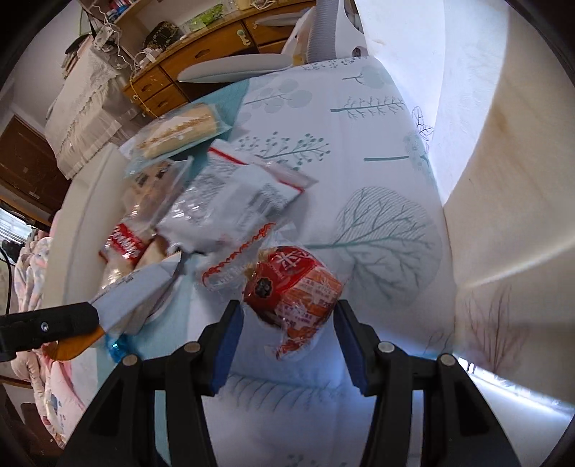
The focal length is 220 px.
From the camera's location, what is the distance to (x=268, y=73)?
0.292 m

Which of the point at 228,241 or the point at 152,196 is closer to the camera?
the point at 228,241

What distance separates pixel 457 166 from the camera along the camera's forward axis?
11.4 centimetres

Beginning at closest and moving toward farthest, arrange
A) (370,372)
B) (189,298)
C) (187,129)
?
1. (370,372)
2. (189,298)
3. (187,129)

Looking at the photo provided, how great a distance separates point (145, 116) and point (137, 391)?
62.93 inches

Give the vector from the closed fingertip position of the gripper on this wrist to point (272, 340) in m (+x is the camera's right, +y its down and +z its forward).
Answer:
(-0.014, 0.037, 0.034)

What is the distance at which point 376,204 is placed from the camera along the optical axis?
170 mm

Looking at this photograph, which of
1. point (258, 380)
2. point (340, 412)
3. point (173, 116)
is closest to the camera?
point (340, 412)

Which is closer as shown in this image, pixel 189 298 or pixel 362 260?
pixel 362 260

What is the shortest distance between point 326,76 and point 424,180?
0.219 meters

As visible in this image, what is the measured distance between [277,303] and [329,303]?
0.088ft

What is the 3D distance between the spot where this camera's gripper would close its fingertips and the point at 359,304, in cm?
5.6

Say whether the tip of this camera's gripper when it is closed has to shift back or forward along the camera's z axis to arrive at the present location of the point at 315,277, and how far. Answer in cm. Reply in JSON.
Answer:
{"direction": "back", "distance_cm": 2.3}

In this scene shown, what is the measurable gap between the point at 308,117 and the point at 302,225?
0.141 meters

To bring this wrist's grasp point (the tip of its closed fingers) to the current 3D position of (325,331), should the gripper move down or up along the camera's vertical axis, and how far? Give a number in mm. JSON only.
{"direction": "down", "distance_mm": 26}

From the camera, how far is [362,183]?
0.180 meters

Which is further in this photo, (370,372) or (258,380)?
(258,380)

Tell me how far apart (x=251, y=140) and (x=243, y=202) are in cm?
13.0

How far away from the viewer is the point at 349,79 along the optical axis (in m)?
0.232

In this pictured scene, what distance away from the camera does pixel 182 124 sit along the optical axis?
9.52 inches

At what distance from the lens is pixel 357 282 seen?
157mm

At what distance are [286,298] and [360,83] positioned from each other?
290 mm

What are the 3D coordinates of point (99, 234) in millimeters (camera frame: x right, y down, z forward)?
(-269, -18, 226)

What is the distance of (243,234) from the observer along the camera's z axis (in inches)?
6.33

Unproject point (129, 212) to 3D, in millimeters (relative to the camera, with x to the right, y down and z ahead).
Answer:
(-204, -45, 226)

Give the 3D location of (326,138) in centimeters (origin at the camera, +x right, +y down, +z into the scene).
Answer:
(4.0, -11.4, 20.8)

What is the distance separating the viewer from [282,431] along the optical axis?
0.135m
